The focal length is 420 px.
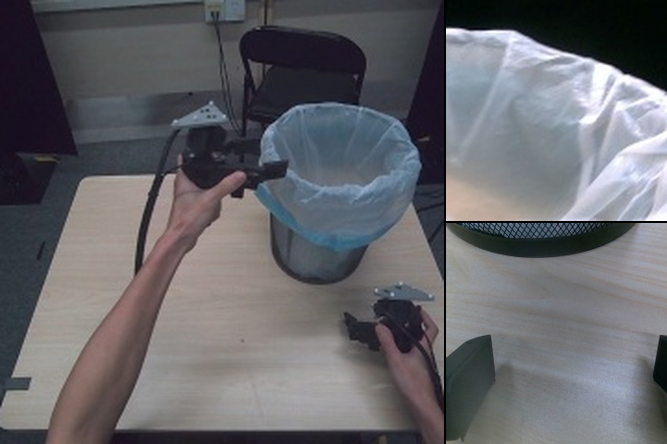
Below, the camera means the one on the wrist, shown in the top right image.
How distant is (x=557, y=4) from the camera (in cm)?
114.8

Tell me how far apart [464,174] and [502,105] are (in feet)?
0.220

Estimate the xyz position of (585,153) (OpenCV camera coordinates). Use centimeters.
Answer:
(2.1, 3.2, 31.1)

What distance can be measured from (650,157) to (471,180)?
16.7cm

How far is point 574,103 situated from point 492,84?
0.069 m

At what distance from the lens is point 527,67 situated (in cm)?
33.1

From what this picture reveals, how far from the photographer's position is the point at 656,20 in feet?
3.513

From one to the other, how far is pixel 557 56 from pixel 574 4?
0.838m

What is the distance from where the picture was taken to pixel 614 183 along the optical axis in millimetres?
255

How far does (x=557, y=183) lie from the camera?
1.076 ft

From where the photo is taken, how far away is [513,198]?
1.127ft

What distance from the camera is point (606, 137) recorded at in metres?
0.301

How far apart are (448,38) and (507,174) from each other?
12.0cm

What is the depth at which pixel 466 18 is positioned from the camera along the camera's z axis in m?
1.257

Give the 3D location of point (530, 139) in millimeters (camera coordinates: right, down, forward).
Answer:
(-22, 24, 337)

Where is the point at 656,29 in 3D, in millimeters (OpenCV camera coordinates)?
(245, -199, 1077)

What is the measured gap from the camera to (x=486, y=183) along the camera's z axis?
13.61 inches
